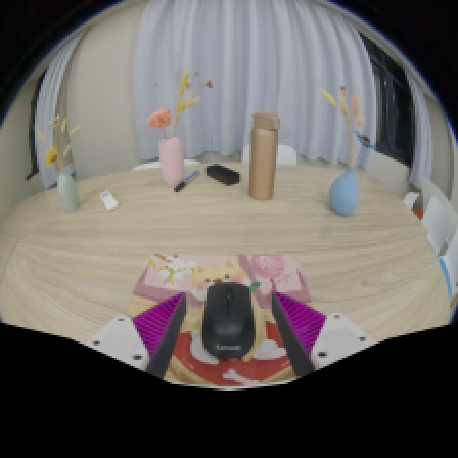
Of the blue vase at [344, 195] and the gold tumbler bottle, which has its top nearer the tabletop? the blue vase
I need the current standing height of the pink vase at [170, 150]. 0.132 m
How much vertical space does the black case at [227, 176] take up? 0.031 m
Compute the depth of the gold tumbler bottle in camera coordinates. 0.330 m
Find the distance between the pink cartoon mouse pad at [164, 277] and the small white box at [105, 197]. 0.394 m
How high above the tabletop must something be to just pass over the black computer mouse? 0.037 m
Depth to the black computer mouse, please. 0.170 m
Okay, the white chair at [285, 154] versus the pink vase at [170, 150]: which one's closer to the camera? the pink vase
